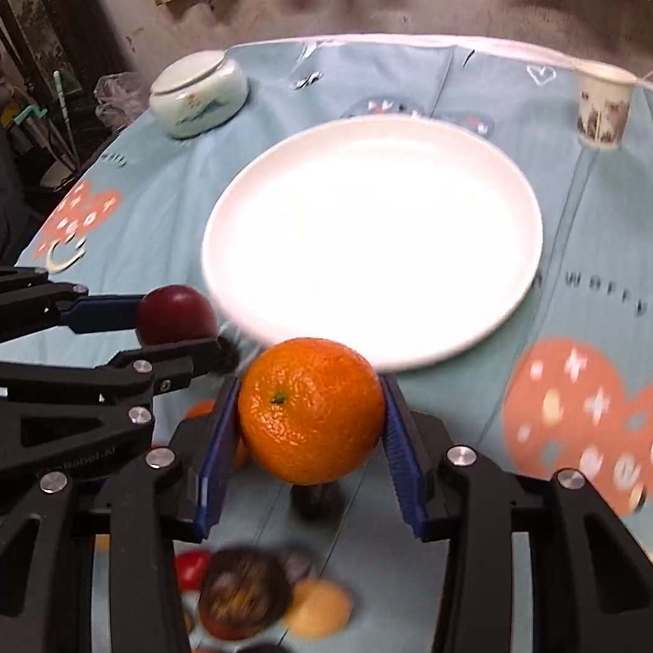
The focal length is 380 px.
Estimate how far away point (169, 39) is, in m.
1.151
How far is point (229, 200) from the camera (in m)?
0.316
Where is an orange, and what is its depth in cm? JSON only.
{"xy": [312, 410], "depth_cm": 9.4}
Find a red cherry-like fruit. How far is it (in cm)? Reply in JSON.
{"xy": [175, 313], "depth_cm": 15.4}
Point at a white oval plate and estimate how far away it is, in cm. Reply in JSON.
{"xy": [394, 235], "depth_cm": 28.1}
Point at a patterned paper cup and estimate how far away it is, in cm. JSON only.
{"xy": [607, 88], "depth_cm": 23.3}
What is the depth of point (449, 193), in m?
0.291
